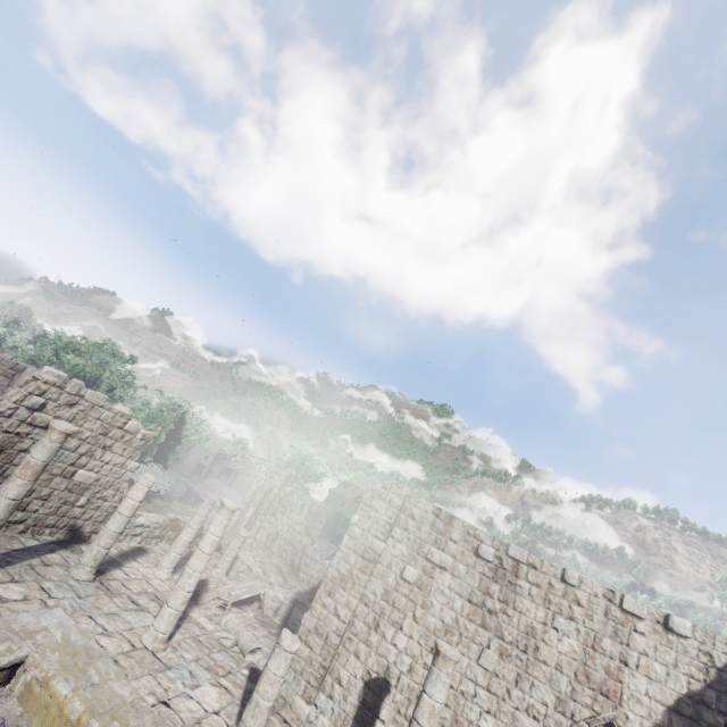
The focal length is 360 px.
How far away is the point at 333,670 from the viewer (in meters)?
10.8

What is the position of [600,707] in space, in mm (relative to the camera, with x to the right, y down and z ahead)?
(5874, 8523, 9016)

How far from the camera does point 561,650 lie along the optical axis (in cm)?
970

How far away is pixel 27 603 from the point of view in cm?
890

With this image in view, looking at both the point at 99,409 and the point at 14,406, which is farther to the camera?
the point at 99,409

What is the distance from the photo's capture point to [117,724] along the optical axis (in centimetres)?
661

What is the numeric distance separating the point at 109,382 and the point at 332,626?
107 ft

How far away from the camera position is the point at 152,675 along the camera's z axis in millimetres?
8758

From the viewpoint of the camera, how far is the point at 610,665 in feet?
30.6

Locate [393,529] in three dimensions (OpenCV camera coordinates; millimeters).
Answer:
(1000, 5530, 12078)

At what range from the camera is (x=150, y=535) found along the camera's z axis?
1636 cm

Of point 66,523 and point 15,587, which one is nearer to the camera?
point 15,587

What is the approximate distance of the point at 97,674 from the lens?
7457mm

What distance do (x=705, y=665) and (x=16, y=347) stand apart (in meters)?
51.8

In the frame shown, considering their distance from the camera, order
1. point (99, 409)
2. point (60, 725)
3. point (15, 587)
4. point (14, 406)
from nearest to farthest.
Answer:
point (60, 725) → point (15, 587) → point (14, 406) → point (99, 409)

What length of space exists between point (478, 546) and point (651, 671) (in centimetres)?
468

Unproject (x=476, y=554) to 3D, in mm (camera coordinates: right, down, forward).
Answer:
(3491, 5911, 11227)

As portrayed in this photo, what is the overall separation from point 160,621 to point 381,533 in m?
6.53

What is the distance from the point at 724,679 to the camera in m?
8.70

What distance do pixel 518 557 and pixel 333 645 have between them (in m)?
6.10

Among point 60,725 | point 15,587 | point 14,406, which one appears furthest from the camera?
point 14,406

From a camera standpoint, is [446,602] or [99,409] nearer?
[446,602]

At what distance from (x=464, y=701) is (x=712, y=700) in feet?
18.9
